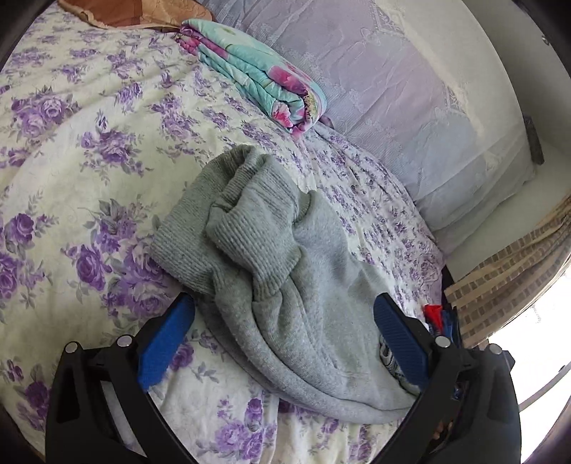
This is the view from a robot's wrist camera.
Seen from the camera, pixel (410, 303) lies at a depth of 53 cm.
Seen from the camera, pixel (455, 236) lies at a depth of 96 cm.
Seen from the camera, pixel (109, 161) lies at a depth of 10 cm.
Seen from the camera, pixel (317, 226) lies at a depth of 16 cm.
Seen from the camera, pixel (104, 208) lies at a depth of 9 cm.
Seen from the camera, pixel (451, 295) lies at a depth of 76 cm.
